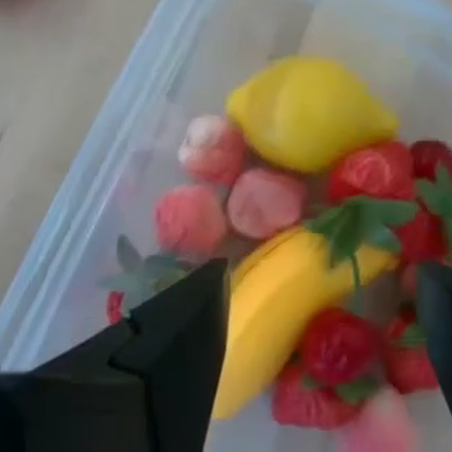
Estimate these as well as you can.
Query: Suppose a detector swapped the horizontal pixel positions of the pink berry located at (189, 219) and the red strawberry located at (340, 343), with x growing rightward. Would the x-value it gives the pink berry be too small or too large?
Result: too large
Query: Which side of the pink berry, right or left in the camera view, faces away from the red strawberry located at (340, 343)?
Result: left
Query: Sweeping your gaze down the frame from its upper edge, which would you notice first, the pink berry or the red strawberry located at (340, 343)?
Result: the pink berry
Query: With y measured upward from the image's bottom edge, which of the pink berry or the red strawberry located at (340, 343) comes first when sorting by y ascending?
Result: the red strawberry
